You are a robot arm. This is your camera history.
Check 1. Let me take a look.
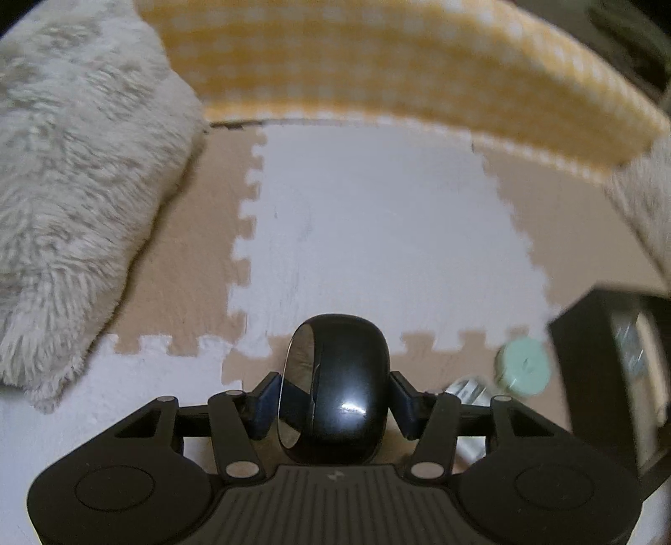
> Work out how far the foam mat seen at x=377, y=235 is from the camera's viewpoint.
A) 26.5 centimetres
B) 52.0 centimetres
A
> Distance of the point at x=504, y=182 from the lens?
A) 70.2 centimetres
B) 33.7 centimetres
B
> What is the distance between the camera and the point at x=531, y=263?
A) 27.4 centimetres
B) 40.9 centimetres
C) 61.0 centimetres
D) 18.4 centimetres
A
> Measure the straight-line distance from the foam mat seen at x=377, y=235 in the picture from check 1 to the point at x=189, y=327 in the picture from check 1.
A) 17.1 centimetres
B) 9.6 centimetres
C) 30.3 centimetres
A
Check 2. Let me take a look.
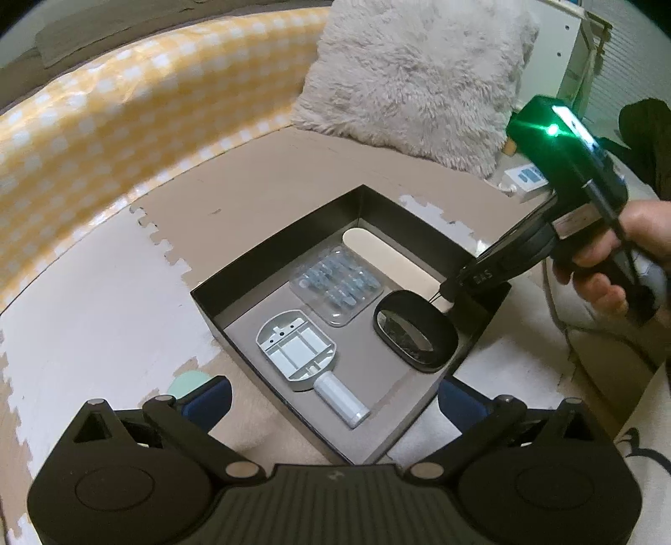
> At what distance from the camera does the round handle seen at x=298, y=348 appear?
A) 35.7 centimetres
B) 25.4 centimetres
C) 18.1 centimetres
B
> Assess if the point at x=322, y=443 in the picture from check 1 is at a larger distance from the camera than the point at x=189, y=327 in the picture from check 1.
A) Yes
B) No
B
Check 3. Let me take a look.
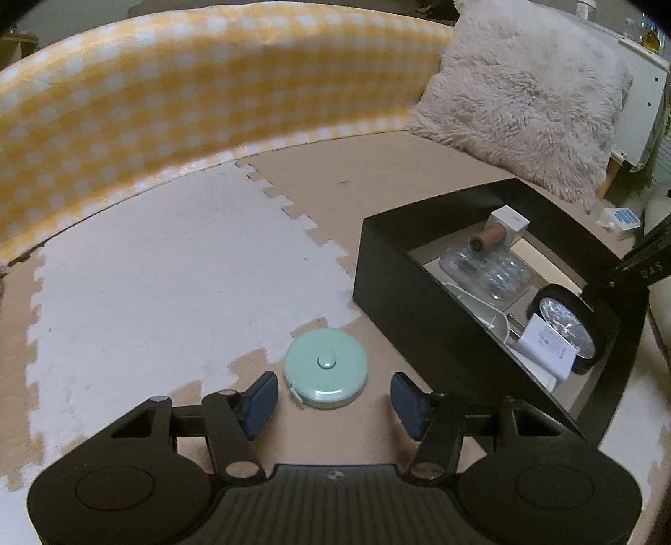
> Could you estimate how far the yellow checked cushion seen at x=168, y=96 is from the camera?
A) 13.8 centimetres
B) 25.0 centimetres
B
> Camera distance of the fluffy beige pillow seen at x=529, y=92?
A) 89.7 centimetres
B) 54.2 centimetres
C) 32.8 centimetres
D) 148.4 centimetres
C
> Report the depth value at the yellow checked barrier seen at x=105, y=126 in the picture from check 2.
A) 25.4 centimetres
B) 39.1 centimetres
A
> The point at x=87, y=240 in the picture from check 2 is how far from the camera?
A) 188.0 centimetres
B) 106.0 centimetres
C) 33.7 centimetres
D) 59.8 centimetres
C
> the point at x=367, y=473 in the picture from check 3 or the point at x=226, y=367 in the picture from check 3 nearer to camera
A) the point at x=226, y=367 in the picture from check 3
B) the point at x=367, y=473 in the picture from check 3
B
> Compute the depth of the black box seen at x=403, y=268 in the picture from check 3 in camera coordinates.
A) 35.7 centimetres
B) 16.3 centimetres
B
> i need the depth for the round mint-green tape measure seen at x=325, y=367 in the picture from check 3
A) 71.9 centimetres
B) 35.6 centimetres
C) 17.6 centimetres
C
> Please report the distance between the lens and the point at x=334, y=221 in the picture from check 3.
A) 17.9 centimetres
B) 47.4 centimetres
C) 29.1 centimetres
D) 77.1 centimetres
C
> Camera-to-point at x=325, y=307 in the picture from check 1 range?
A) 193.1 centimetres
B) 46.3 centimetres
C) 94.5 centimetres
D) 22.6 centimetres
D
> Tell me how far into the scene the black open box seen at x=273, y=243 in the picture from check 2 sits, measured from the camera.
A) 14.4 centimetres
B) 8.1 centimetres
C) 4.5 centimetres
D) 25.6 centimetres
D
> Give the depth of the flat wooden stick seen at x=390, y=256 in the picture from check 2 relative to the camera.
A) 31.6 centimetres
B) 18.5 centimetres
A
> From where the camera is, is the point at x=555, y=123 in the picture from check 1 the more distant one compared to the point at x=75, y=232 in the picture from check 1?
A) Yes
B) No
A
